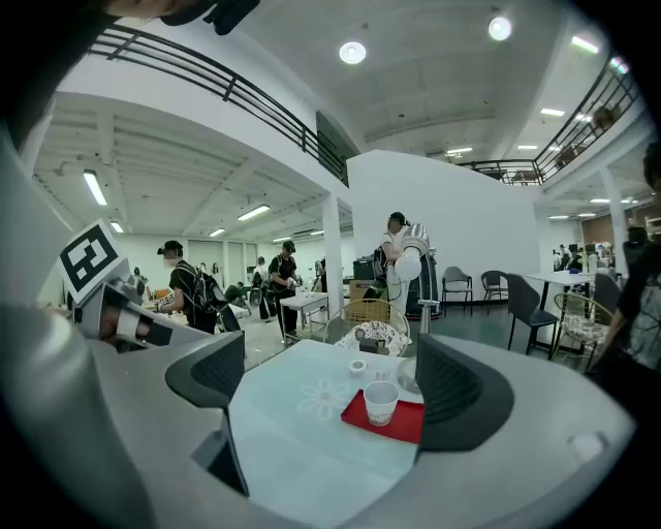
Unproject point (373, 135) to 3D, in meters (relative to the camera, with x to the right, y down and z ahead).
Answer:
(1.727, -4.769, 4.891)

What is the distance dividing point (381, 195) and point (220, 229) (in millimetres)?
4788

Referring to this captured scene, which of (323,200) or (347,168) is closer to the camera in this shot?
(323,200)

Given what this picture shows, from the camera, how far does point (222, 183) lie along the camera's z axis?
2.337 metres

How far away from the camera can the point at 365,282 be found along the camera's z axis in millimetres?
2444

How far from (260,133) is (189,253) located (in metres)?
5.216

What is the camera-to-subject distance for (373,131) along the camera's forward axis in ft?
15.652

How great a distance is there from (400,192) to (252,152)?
275.0 cm

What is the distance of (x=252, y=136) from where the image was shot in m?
1.425

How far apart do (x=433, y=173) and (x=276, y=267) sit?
343.6 centimetres

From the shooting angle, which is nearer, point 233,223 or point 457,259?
point 457,259

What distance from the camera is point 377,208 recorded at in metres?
3.164

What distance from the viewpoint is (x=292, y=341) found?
7.463 feet

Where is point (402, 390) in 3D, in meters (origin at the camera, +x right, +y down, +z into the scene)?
(0.204, 0.356, 0.333)

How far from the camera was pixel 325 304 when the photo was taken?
247.2 centimetres

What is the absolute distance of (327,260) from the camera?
113.57 inches

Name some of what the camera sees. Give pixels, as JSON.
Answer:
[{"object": "cup", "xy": [381, 402]}]

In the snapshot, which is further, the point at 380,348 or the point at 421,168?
the point at 421,168
